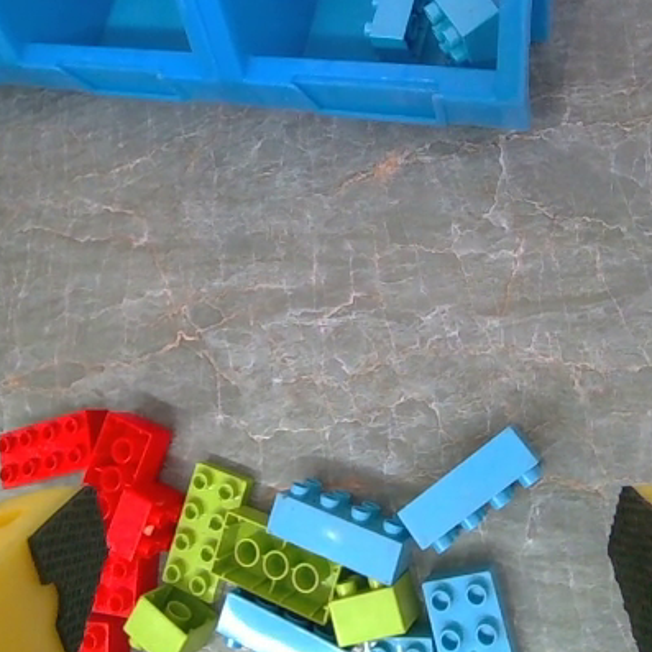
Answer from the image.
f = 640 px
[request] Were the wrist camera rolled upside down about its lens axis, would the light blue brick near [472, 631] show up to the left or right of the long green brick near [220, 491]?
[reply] left
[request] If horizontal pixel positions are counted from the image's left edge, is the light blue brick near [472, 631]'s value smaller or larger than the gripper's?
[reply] larger
